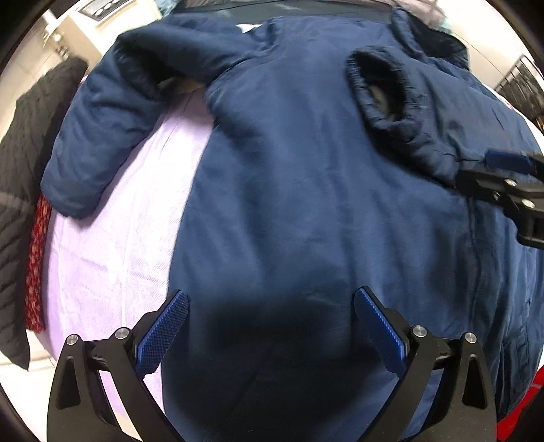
| the lilac-covered counter at (x=102, y=244) depth (from camera) | 0.189 m |
| the spot at (x=230, y=322) depth (from camera) | 0.121 m |
| the spot at (x=358, y=232) depth (from camera) | 0.130 m |
| the navy padded jacket at (x=306, y=204) depth (from camera) | 0.136 m |
| the spot at (x=212, y=306) depth (from camera) | 0.123 m |
| the spot at (x=175, y=193) depth (from camera) | 0.192 m |
